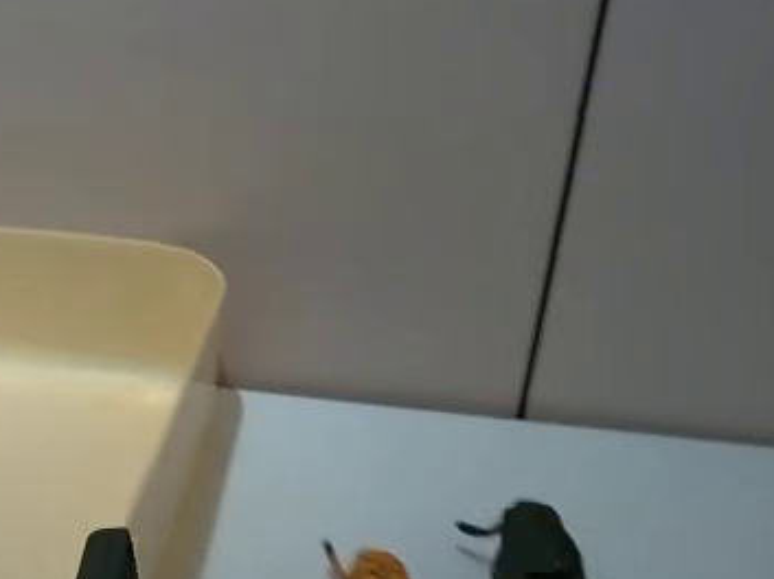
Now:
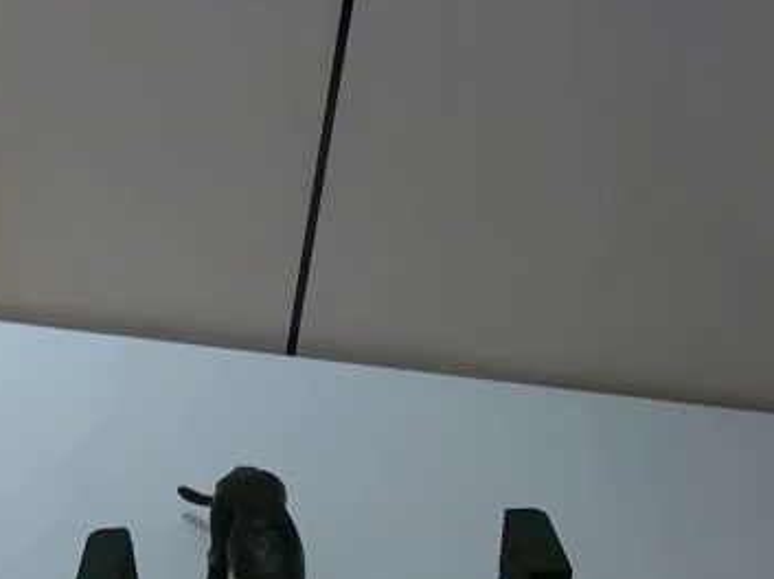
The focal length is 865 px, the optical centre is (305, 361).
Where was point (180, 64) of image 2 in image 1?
[434, 180]
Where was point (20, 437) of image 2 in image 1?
[315, 487]
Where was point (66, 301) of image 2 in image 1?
[327, 379]
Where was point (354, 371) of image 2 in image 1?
[580, 434]
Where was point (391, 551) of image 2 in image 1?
out of view
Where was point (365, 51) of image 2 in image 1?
[589, 160]
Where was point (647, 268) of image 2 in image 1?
out of view
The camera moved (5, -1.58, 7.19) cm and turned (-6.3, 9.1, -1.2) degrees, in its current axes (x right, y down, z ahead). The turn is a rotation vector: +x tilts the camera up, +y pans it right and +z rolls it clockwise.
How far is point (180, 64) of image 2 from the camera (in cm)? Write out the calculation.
Same point in image 1: (434, 180)
Lens distortion: small
Corrected for the turn = (434, 180) rotated by (6.3, -9.1, 1.2) degrees = (302, 82)
Parallax in x = 302 − 180 = 122 px
Pixels from centre = 302 − 305 = -3 px
Depth = (focal length × move right − pixels from centre × move ahead) ÷ parallax = (865 × 5 − (-3) × 7.19) ÷ 122 = (4325 − (-21.57)) ÷ 122 = 4346.57 ÷ 122 = 35.6 cm
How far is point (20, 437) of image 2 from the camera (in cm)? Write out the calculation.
Same point in image 1: (315, 487)
Lens distortion: small
Corrected for the turn = (315, 487) rotated by (6.3, -9.1, 1.2) degrees = (175, 390)
Parallax in x = 175 − 20 = 155 px
Pixels from centre = 175 − 305 = -130 px
Depth = (focal length × move right − pixels from centre × move ahead) ÷ parallax = (865 × 5 − (-130) × 7.19) ÷ 155 = (4325 − (-934.7)) ÷ 155 = 5259.7 ÷ 155 = 33.9 cm
